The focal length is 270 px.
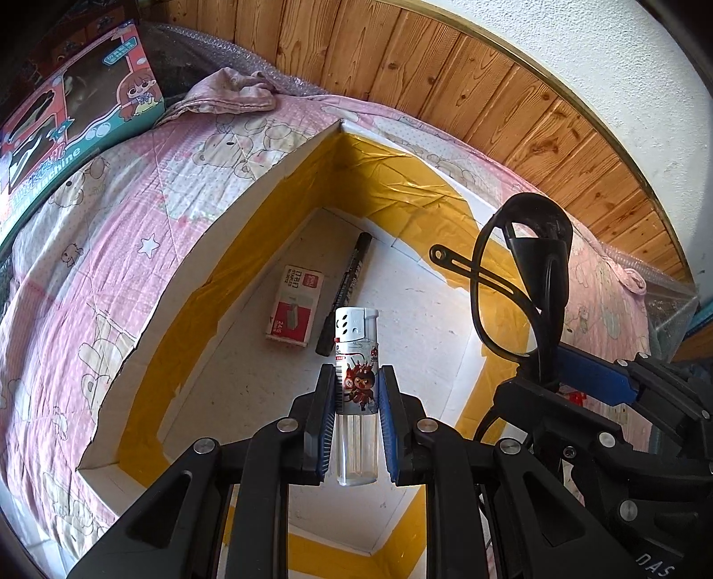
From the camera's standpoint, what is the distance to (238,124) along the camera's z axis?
0.315 metres

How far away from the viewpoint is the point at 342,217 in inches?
11.19

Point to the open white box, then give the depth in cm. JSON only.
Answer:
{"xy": [250, 209], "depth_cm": 15.7}

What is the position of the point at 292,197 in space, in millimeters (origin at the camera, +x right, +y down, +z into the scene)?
(-52, -85, 208)

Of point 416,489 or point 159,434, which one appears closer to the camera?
point 159,434

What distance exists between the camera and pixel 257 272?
0.227m

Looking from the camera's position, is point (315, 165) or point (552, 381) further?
point (315, 165)

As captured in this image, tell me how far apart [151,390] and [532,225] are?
0.752ft

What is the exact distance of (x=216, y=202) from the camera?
26.6 cm

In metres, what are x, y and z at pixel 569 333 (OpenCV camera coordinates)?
(0.340, 0.050, 0.337)

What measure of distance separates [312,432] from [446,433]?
0.041 meters

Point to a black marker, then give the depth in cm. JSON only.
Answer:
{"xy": [345, 290], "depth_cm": 25.4}

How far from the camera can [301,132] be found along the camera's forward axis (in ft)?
1.100

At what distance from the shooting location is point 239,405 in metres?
0.205

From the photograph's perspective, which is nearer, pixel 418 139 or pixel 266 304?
pixel 266 304

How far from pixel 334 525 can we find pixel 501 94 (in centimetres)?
59.6

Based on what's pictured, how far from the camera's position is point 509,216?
0.291 ft

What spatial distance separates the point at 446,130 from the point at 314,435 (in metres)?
0.499

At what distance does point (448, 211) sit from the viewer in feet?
0.717

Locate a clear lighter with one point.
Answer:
[356, 392]
